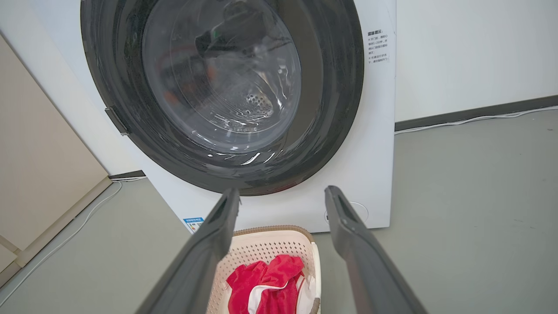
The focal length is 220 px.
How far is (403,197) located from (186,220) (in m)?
0.666

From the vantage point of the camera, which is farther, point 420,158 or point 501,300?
point 420,158

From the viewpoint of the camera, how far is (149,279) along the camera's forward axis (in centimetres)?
67.9

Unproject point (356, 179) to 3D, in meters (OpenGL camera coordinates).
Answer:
(0.182, -0.017, -0.494)

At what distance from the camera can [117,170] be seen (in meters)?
1.342

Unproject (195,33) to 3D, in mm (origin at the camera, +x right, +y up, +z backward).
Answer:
(-147, 246, -375)

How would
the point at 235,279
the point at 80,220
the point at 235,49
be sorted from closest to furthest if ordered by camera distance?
the point at 235,49 → the point at 235,279 → the point at 80,220

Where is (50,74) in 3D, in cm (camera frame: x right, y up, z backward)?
(-113.9, 48.8, -100.4)

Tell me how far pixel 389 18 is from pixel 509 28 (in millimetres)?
840

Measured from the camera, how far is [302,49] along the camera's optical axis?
333 millimetres

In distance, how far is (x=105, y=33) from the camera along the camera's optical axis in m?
0.353

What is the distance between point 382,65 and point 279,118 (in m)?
0.200

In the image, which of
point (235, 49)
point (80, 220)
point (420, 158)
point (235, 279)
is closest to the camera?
point (235, 49)

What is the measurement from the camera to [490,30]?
0.730 meters

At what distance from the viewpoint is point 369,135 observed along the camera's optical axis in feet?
1.401

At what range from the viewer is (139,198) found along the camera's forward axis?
3.807ft

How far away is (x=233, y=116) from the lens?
457mm

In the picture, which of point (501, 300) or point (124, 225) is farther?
point (124, 225)

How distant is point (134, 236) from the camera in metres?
0.901

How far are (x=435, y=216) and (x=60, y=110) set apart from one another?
1.792 m

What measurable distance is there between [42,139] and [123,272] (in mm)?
936

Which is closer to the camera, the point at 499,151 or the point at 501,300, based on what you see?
the point at 501,300

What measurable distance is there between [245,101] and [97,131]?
1.203 meters
